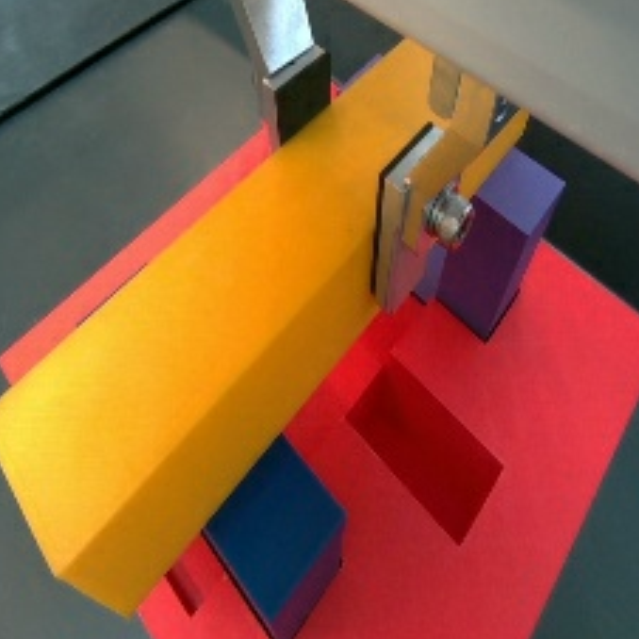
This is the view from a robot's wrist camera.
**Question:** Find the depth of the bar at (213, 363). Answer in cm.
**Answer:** 9.9 cm

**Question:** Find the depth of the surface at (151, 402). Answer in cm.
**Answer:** 9.5 cm

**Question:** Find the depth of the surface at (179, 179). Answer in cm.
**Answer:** 33.6 cm

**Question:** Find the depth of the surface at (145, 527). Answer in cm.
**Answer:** 9.5 cm

